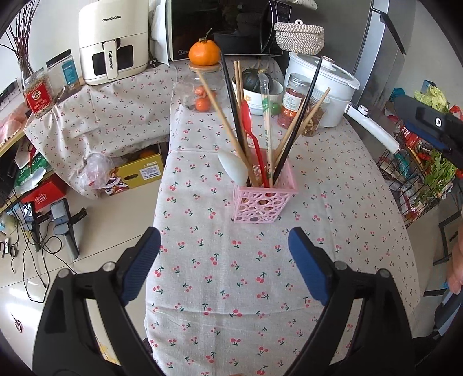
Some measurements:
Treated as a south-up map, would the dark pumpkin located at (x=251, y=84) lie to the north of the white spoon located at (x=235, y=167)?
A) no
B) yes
A) no
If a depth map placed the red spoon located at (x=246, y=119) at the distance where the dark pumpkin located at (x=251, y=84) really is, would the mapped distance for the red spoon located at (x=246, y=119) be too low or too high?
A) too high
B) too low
A) too high
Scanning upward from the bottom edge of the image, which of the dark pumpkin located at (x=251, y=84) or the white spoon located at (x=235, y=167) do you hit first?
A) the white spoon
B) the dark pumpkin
A) the white spoon
